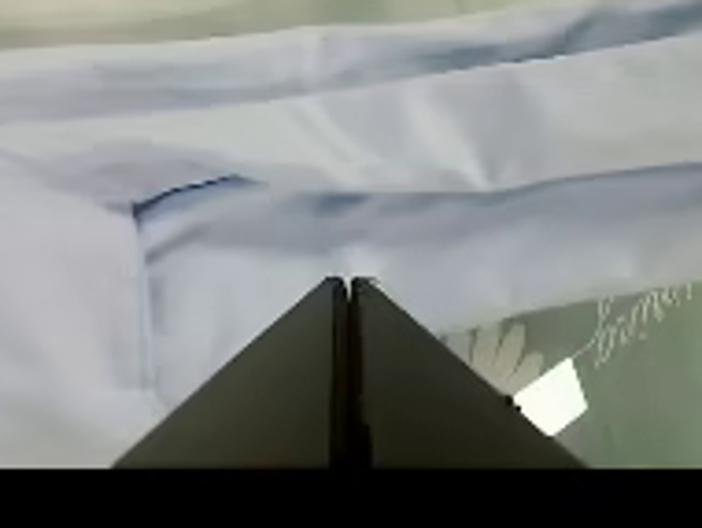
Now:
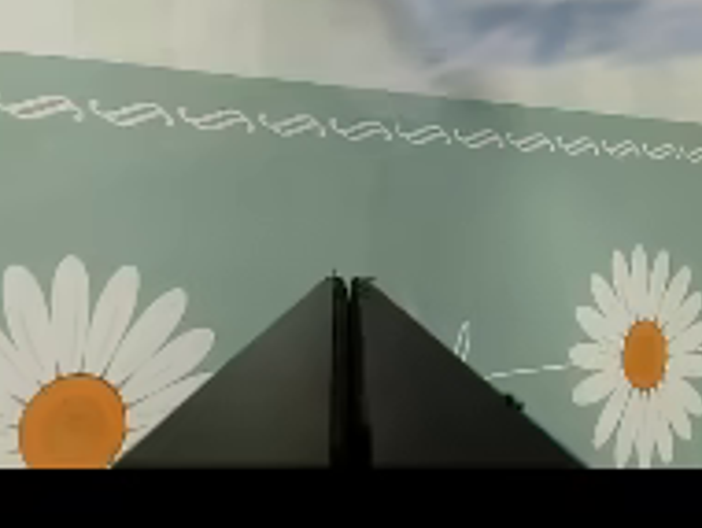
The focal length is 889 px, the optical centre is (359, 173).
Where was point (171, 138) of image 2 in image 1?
out of view
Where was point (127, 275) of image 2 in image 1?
out of view
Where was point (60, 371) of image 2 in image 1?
out of view
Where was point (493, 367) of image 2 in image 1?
out of view
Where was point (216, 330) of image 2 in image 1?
out of view
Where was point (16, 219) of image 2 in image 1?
out of view
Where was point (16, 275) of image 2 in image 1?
out of view
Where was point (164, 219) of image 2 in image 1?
out of view
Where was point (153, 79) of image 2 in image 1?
out of view
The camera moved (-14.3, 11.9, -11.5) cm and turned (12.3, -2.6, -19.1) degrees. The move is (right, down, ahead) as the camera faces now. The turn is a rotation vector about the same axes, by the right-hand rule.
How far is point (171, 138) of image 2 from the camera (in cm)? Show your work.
In image 1: out of view, so can't triangulate
Estimated depth ~ 33.4 cm
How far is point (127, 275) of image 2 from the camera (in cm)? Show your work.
In image 1: out of view, so can't triangulate
Estimated depth ~ 32.1 cm
